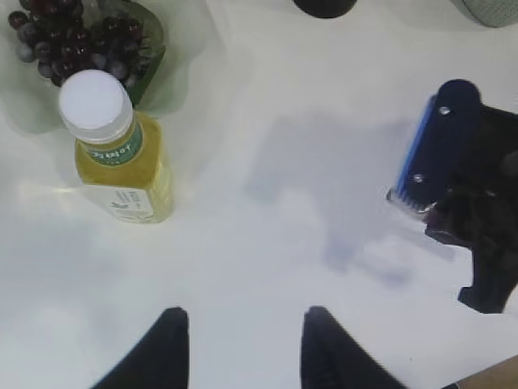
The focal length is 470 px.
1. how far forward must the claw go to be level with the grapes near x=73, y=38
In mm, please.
377 millimetres from the fingertips.
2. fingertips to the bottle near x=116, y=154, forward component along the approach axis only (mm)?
203 millimetres from the fingertips.
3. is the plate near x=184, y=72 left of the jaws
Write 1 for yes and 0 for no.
1
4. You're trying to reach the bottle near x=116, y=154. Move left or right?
Left, that's it.
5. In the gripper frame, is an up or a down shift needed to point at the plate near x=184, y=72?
Move up.
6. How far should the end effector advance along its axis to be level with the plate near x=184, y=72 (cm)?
37.5 centimetres along the approach axis.
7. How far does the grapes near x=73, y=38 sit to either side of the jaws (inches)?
That's 6.3 inches to the left.
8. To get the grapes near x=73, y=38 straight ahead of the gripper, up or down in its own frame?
It's up in the gripper's frame.
